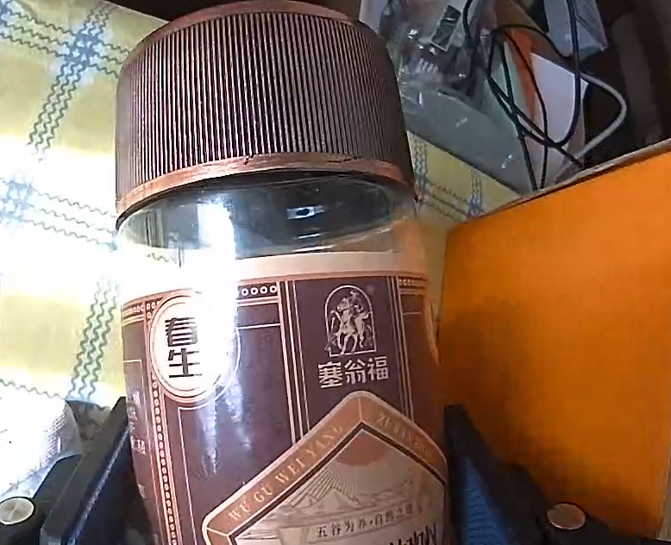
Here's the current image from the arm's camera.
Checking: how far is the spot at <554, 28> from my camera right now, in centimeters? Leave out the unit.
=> 62.3
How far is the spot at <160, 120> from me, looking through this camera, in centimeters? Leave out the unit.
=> 8.5
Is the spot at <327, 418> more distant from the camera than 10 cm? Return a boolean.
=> False
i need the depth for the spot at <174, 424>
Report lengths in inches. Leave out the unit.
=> 3.1
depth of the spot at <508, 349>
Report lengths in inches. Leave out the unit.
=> 5.3
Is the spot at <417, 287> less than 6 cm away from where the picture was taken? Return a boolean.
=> False
